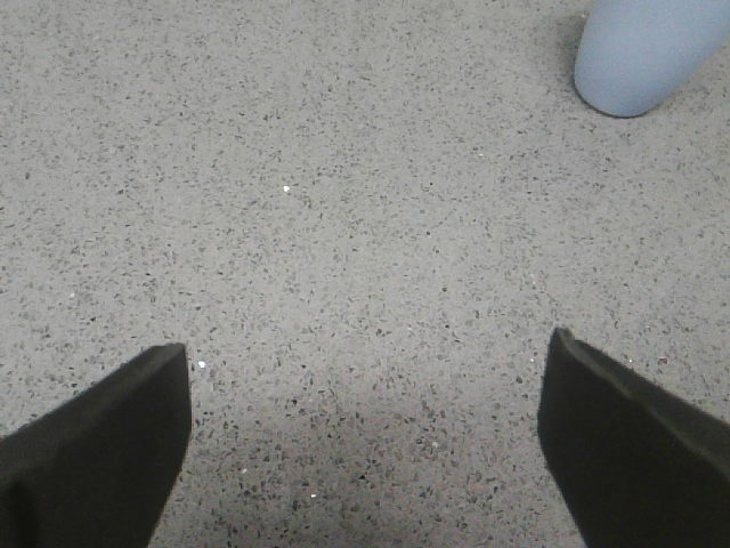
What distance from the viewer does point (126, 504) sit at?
8.3 cm

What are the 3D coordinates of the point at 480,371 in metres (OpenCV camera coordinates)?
(0.054, 0.057, 0.262)

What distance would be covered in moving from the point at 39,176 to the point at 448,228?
0.216 meters

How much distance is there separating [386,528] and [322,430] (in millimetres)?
46

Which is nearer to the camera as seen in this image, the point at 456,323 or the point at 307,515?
the point at 307,515

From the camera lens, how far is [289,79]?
1.119 feet

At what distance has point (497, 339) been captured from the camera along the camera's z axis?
10.65 inches

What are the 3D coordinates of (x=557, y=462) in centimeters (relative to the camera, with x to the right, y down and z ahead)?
(3.5, 3.9, 10.2)

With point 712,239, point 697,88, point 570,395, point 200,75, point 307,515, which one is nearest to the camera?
point 570,395

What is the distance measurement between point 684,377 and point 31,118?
14.34 inches

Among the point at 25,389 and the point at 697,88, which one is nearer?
the point at 25,389

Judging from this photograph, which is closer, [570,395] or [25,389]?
[570,395]

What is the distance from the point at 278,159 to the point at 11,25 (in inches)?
7.53

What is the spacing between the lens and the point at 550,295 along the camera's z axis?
0.285 metres

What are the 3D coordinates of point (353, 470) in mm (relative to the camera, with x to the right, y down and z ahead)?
(-5, 94, 237)

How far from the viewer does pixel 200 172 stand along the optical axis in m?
0.303

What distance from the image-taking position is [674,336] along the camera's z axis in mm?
279

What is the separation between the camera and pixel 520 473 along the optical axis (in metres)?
0.242

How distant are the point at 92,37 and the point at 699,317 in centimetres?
37.8

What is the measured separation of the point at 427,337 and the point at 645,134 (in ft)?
0.640

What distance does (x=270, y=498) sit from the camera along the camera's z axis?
0.751 feet

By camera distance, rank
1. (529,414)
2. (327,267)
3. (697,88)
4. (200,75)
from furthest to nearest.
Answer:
(697,88) → (200,75) → (327,267) → (529,414)

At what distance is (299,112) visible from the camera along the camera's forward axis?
1.080 ft
